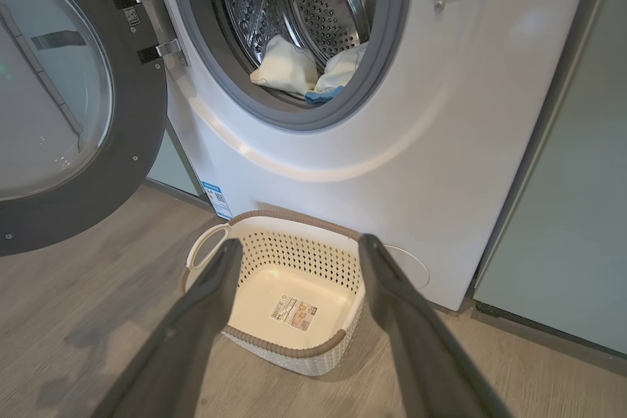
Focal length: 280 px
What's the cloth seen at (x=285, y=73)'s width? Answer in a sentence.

Measured across, the cloth seen at (x=285, y=73) comes to 9.8 cm.

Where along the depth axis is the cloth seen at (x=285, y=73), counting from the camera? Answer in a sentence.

Looking through the camera, the cloth seen at (x=285, y=73) is about 47.2 cm away.

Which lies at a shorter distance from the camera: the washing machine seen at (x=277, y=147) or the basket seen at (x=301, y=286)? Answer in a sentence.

From the camera's viewpoint, the closer of the washing machine seen at (x=277, y=147) and the basket seen at (x=301, y=286) is the washing machine.

